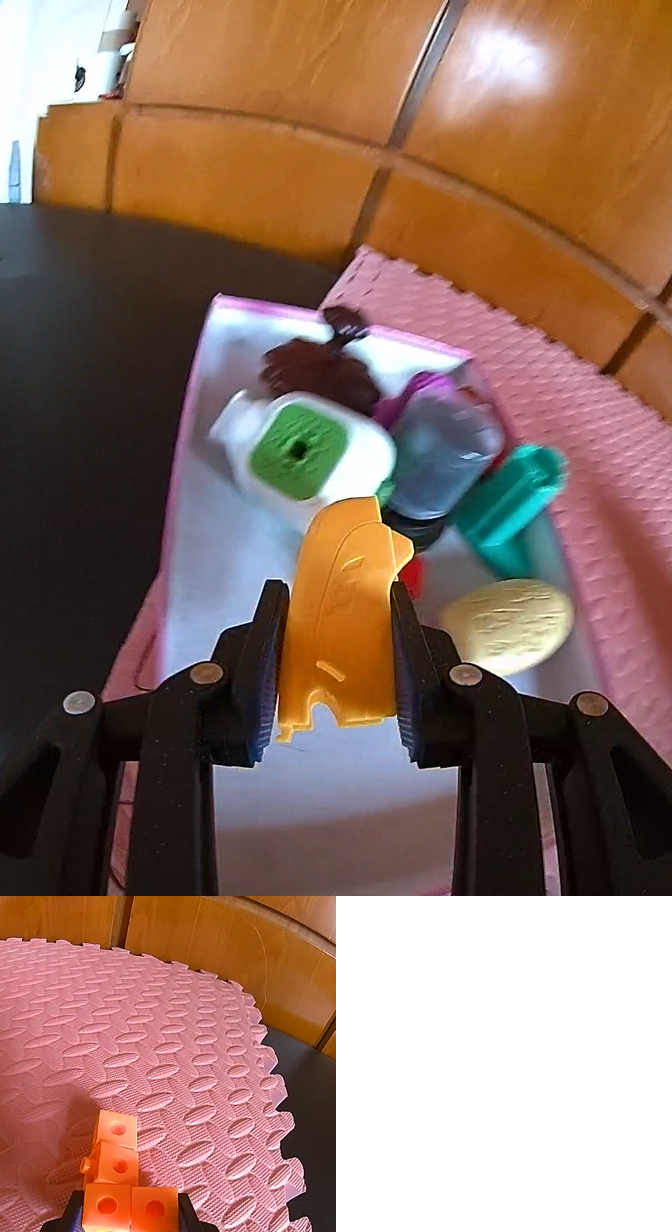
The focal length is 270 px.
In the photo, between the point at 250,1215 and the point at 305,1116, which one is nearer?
the point at 250,1215

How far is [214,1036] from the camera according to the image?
10.36 inches

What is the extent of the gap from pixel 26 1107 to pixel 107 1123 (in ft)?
0.20

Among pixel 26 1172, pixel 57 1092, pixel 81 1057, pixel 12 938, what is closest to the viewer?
pixel 26 1172

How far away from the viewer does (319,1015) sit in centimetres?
42.3

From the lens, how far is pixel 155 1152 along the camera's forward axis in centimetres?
14.7

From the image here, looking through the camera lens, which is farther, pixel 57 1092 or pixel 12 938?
pixel 12 938

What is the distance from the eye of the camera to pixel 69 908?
0.36 meters

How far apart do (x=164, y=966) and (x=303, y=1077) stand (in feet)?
0.78

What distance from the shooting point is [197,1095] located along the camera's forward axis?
19.3cm

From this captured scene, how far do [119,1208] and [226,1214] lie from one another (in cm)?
6.8

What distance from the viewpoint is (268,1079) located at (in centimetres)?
23.8

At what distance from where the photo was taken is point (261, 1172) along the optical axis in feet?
0.52

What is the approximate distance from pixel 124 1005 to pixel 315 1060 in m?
0.28

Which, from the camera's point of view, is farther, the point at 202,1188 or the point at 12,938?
the point at 12,938

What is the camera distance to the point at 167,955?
0.40 m

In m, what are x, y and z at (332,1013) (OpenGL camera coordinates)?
(0.295, 0.108, -0.414)

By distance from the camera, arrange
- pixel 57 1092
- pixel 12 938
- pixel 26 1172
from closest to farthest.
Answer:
pixel 26 1172 < pixel 57 1092 < pixel 12 938

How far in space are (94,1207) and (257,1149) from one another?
0.12 meters

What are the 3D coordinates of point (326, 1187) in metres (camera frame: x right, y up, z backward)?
(0.136, -0.090, -0.177)

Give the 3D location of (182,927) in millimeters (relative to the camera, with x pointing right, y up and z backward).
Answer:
(28, 209, -372)

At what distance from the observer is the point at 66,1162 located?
0.13 metres

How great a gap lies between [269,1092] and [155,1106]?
0.11 meters
